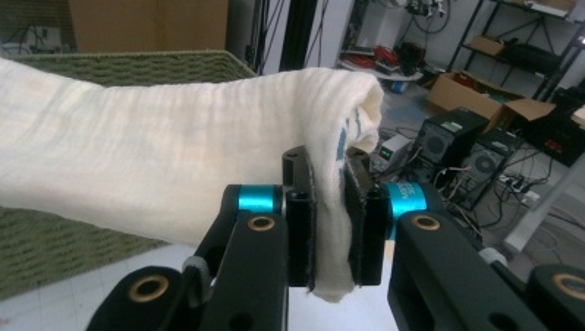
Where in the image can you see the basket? column 66, row 243
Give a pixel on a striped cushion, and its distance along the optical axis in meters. No striped cushion in this image.
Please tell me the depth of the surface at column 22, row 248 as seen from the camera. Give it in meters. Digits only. 0.26
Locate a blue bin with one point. Not found.
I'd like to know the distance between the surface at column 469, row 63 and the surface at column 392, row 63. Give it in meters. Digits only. 0.81
